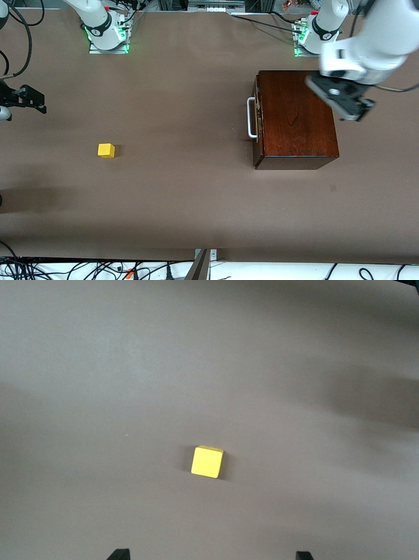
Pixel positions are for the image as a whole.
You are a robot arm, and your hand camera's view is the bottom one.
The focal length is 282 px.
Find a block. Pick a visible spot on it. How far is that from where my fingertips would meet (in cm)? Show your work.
Where the fingertips would meet: pixel (215, 558), depth ≈ 16.4 cm
Block: pixel (207, 462), depth ≈ 51.8 cm
Forward = object depth - fingertip depth = 51.8 - 16.4 = 35.4 cm
Right of the fingertips ≈ -3.9 cm
Down from the fingertips ≈ -4.8 cm
Distance = sqrt(forward^2 + right^2 + down^2) = sqrt(35.4^2 + (-3.9)^2 + (-4.8)^2) = 35.9 cm
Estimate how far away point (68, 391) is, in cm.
56.0
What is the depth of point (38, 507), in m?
0.588
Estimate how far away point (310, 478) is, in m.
0.569
